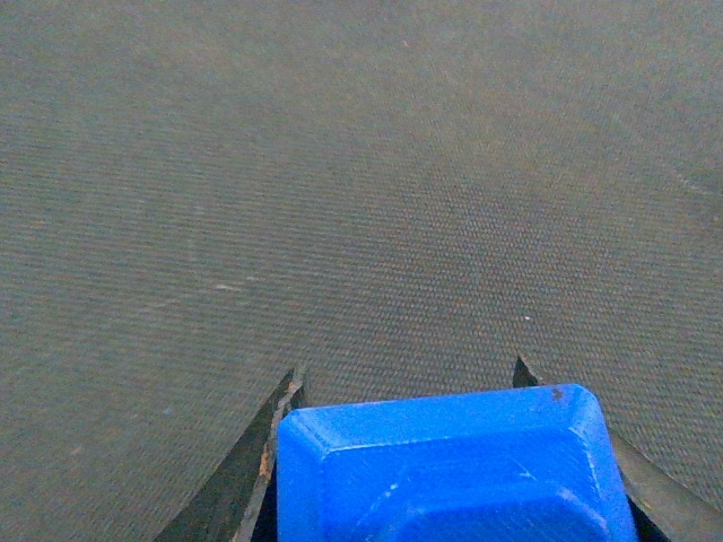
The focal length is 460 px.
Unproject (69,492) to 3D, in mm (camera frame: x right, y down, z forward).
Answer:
(-88, 62, 133)

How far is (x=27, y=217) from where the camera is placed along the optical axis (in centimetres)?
18.0

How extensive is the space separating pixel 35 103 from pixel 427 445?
0.24 m

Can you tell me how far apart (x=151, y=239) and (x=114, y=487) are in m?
0.09

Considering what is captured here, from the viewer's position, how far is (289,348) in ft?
0.51

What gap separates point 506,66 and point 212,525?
23.6 cm

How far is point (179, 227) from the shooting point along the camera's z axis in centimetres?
17.9

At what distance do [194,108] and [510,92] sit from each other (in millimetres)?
149

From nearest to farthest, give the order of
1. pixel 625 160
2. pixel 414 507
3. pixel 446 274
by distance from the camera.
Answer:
pixel 414 507, pixel 446 274, pixel 625 160

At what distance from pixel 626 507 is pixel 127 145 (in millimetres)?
218

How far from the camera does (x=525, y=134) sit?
0.672 ft

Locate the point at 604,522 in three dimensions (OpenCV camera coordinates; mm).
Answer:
(30, 30, 58)

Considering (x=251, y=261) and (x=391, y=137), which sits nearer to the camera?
(x=251, y=261)

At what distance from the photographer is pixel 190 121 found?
20.7 cm

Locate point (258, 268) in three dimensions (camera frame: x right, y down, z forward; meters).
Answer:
(-0.042, -0.005, 0.171)

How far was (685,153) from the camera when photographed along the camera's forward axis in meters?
0.20

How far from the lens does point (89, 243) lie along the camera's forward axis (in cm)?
17.5

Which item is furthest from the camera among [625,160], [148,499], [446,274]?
[625,160]

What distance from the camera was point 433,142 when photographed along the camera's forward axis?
0.664 ft

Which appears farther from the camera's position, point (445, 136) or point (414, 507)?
point (445, 136)

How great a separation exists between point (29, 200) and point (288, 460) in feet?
0.60

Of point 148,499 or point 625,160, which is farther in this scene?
point 625,160

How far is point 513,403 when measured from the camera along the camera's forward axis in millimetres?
68
